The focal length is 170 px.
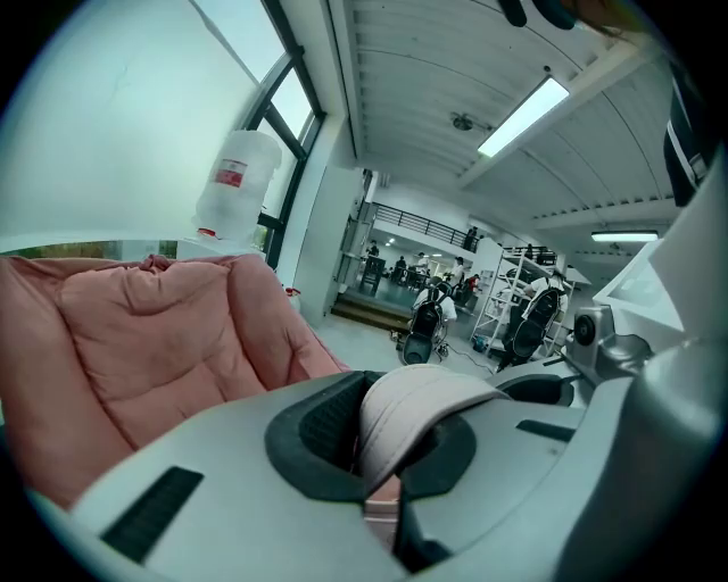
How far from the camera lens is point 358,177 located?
1710 mm

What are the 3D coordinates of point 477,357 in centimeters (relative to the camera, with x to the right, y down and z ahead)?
(194.4, 116.8, 251.7)

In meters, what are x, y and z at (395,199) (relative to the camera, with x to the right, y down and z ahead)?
(0.854, -2.378, 4.226)

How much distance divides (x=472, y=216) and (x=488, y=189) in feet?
5.543

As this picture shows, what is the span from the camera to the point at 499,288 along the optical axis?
121.39 inches

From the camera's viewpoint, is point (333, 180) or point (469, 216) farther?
point (469, 216)

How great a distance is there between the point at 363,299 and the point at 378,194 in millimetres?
2917

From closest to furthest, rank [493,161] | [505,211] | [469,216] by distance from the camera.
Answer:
[493,161] < [505,211] < [469,216]

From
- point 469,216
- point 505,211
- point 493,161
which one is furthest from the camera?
point 469,216

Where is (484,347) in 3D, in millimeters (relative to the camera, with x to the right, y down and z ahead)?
(2241, 1080, 2731)

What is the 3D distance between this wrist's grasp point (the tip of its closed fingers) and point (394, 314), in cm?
296.5

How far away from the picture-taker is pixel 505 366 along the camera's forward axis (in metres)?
2.042

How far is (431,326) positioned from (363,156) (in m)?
3.146

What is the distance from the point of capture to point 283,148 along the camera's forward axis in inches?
51.30

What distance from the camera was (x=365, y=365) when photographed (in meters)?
1.663

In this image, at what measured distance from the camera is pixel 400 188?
13.613 ft

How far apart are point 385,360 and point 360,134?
3248 mm

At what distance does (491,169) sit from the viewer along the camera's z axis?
2026 mm

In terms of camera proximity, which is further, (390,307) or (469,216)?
(469,216)

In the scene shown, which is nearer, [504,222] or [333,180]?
[333,180]

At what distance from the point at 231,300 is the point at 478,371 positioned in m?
2.902

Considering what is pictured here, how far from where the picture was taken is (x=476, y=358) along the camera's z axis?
8.147 ft

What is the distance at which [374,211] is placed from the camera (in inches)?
102.52

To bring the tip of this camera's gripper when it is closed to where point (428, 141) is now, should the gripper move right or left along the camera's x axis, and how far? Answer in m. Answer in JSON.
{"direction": "right", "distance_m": 0.964}

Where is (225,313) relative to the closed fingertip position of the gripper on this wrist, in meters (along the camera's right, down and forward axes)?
(-0.358, 0.008, 0.261)

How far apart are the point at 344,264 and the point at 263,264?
6.391 feet

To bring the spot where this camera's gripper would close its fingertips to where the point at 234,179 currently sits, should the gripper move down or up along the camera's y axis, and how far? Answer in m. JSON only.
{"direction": "up", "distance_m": 0.474}
